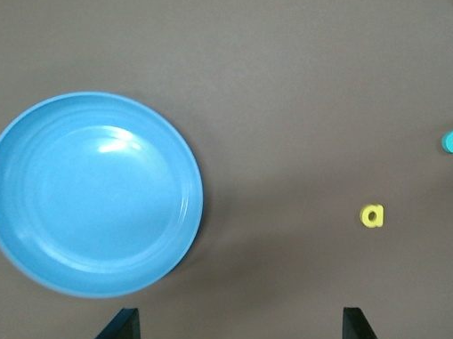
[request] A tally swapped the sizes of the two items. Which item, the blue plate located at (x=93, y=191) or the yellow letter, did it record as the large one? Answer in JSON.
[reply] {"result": "the yellow letter"}
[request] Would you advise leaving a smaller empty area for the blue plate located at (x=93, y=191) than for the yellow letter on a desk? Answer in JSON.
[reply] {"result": "no"}
